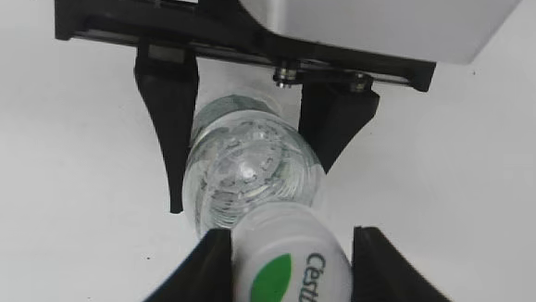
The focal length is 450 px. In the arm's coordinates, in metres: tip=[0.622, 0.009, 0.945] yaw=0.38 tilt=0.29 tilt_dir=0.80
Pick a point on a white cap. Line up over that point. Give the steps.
White cap: at (292, 283)
Where the gripper would land: (294, 264)
Gap right in the image ≈ -0.004 m
Gap up in the image ≈ 0.001 m
Image right, in the arm's axes = (cos(yaw), sin(yaw)) = (cos(0.38), sin(0.38)) = (0.929, 0.371)
Image up, in the arm's axes = (-sin(yaw), cos(yaw)) = (-0.371, 0.929)
Move = gap right × image right + gap up × image up = -0.004 × (0.929, 0.371) + 0.001 × (-0.371, 0.929) = (-0.004, -0.001) m
Goal = tip + move = (0.622, 0.009) + (-0.004, -0.001) = (0.618, 0.008) m
Length of the move = √((-0.004)² + (-0.001)²) = 0.004 m
Lined up before the move (within 0.02 m)? 0.004 < 0.02, so yes
